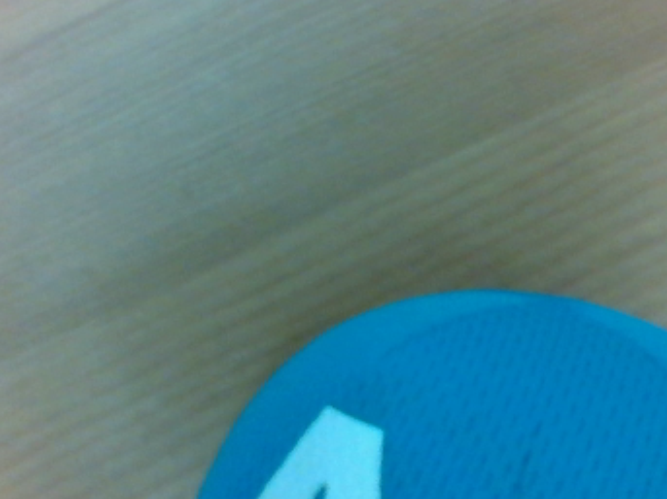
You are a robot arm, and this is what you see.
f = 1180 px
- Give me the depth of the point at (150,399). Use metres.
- 0.183 metres
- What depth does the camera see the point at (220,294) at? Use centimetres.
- 18.1 centimetres
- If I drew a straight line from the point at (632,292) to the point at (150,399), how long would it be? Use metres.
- 0.076 metres
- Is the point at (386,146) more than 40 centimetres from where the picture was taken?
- nope
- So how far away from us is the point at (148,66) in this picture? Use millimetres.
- 176 millimetres
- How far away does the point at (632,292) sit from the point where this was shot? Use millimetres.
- 180 millimetres
